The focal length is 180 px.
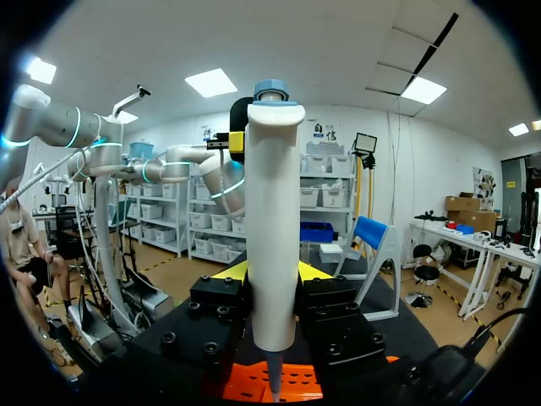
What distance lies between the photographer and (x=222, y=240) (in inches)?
103.18

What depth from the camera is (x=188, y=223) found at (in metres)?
2.505

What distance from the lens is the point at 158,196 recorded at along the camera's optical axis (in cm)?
279.6

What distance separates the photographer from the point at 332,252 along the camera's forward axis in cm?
83.1

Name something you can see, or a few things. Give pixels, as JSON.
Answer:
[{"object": "orange bin", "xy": [304, 385]}]

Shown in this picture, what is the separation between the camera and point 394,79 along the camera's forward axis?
1.521 meters

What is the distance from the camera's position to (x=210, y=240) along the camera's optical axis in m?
2.526

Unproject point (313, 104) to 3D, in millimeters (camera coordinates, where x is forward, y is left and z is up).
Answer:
(2672, -655, 1570)

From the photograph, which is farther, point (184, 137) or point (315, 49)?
point (184, 137)

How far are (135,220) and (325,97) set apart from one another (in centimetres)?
441.6

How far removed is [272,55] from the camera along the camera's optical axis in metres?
1.534

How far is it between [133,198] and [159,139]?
1450 mm

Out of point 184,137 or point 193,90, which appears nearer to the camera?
point 193,90

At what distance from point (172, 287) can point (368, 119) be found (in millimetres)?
3699

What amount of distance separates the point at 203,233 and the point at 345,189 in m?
2.369

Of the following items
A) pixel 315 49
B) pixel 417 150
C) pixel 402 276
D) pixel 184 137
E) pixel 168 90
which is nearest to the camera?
pixel 315 49

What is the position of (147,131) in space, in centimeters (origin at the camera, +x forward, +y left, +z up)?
(337.7, 314.1, 163.7)

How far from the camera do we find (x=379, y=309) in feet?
1.274
